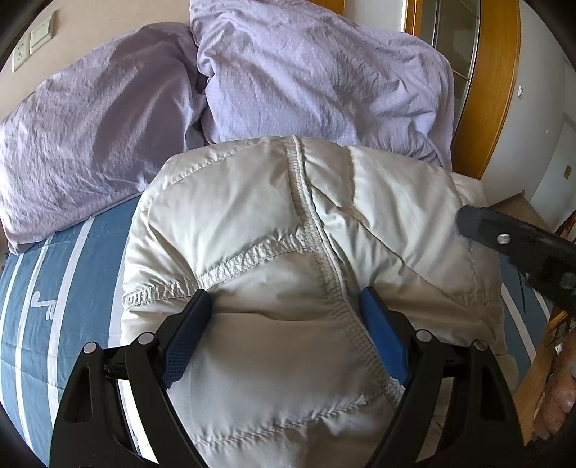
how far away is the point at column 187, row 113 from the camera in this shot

Around 29.6 centimetres.

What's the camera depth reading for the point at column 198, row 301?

Around 9.7 centimetres.

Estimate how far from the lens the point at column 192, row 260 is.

Around 12.0 centimetres.

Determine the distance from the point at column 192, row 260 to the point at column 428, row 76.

Around 55.8 centimetres.

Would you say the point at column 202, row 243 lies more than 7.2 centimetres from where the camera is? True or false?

True.

